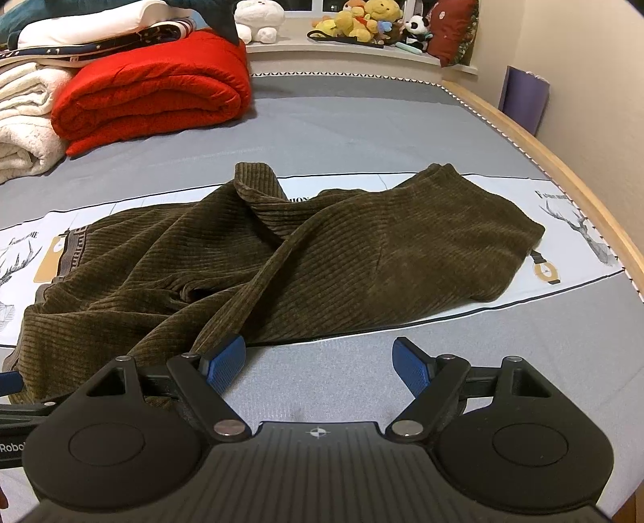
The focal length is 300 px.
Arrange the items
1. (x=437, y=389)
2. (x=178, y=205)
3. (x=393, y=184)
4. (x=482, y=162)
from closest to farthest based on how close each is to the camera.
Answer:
(x=437, y=389)
(x=178, y=205)
(x=393, y=184)
(x=482, y=162)

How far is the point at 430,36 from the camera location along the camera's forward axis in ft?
3.513

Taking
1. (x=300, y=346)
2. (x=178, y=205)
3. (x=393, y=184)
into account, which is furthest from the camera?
(x=393, y=184)

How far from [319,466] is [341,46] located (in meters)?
1.370

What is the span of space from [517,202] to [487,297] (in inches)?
13.00

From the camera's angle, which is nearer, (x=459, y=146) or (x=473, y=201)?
(x=473, y=201)

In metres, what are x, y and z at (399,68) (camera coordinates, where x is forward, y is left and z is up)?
(1.105, -0.349, 0.908)

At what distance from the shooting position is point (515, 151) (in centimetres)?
74.3

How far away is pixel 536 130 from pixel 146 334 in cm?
162.0

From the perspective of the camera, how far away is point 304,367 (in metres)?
0.304

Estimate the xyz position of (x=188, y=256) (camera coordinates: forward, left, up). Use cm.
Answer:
(37.9, 17.9, 1.9)

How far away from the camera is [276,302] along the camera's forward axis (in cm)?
33.6

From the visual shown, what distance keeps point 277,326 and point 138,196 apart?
0.416 m

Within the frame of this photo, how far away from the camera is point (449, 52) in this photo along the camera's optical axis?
3.368ft

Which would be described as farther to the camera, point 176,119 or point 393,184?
point 176,119

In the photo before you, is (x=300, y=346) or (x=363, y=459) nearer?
(x=363, y=459)

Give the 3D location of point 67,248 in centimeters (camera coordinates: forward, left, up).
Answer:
(36.8, 42.5, 3.6)

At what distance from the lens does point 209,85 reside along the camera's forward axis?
608 millimetres

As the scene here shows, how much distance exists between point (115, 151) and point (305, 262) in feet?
2.255

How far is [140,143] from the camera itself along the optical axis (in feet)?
2.163

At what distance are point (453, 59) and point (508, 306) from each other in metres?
1.297

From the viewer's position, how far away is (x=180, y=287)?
34.0 centimetres

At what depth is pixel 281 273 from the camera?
1.137 ft
